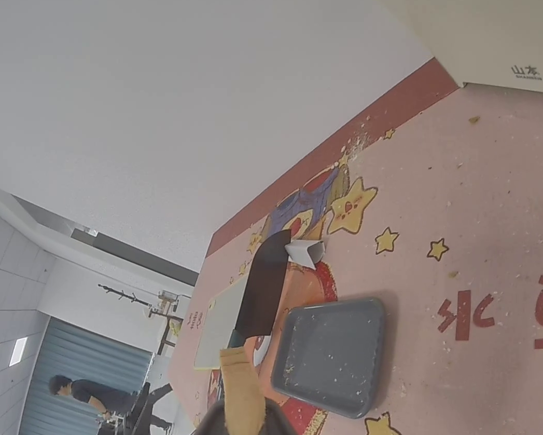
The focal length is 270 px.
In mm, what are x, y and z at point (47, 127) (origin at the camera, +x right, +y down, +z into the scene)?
(-659, -299, 649)

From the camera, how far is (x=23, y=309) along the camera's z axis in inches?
123.62

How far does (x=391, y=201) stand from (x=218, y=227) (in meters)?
0.812

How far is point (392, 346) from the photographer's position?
20.3cm

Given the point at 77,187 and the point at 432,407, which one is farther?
the point at 77,187

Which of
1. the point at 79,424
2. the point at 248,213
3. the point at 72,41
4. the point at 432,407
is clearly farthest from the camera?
the point at 79,424

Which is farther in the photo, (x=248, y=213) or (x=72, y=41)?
(x=248, y=213)

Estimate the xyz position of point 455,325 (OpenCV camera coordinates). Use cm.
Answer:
(13.7, 7.4, 16.7)

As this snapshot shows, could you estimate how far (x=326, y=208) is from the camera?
1.344 ft

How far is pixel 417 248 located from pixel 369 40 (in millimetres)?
289

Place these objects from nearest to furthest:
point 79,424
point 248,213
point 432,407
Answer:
point 432,407, point 248,213, point 79,424

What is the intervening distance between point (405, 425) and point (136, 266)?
3.290 meters

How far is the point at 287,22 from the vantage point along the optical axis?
1.120 feet

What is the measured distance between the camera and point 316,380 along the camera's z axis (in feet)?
0.826

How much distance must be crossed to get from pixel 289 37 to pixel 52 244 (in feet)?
12.641

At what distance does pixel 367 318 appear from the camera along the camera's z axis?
23.7cm

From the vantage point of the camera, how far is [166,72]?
457 millimetres

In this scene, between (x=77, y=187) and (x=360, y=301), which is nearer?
(x=360, y=301)

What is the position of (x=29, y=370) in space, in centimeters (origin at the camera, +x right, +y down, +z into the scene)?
(-476.1, 284.6, 349.1)

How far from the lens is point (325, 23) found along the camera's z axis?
0.330 m

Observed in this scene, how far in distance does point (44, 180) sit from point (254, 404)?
1.395 metres

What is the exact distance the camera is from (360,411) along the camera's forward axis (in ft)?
0.602

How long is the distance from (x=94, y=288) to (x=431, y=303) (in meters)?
5.366
